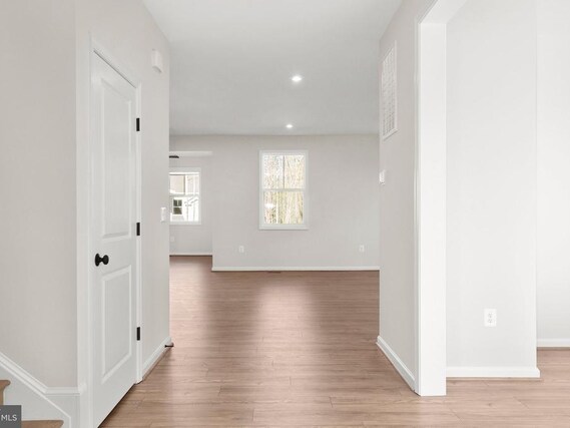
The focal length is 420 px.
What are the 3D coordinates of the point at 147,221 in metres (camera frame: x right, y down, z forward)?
(-1.02, 0.05, 3.04)

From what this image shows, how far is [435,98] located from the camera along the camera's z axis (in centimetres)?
265

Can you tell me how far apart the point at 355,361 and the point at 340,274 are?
185 inches

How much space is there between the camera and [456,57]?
9.66 ft

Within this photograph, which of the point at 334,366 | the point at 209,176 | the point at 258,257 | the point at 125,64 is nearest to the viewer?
the point at 125,64

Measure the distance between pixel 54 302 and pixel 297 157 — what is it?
22.5 ft

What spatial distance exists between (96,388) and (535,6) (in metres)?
3.72

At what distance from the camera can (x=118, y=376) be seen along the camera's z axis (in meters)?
2.47

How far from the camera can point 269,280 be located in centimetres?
718

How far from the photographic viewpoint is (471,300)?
2.98m

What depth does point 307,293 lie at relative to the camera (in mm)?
6048

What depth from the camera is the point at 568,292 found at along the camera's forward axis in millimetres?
3758

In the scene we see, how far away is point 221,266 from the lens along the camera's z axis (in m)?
8.29

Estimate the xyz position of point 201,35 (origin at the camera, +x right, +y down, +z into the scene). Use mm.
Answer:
(-721, -1545, 3575)

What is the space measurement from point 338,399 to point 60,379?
1.58m

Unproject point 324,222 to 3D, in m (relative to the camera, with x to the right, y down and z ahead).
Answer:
(0.79, 0.16, 8.45)

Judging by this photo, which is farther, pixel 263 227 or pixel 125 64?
pixel 263 227

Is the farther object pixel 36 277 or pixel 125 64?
pixel 125 64

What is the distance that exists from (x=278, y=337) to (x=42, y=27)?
3.00 m

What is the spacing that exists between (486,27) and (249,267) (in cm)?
625

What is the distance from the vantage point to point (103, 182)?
226cm

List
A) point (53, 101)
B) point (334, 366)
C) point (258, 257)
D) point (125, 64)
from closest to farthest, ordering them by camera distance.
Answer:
point (53, 101)
point (125, 64)
point (334, 366)
point (258, 257)

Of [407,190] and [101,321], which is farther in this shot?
[407,190]
